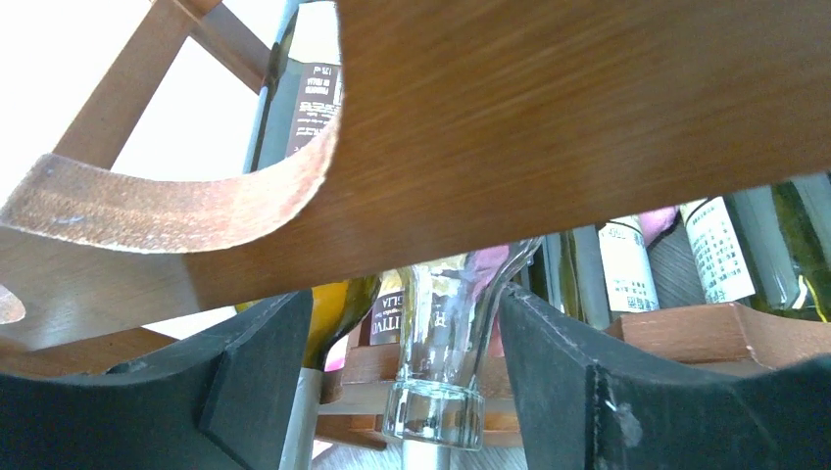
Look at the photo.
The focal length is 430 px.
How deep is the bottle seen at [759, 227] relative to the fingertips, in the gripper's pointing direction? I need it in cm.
3.2
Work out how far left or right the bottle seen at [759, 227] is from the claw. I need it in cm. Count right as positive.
14.6
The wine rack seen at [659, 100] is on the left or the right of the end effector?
right
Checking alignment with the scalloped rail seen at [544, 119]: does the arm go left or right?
right
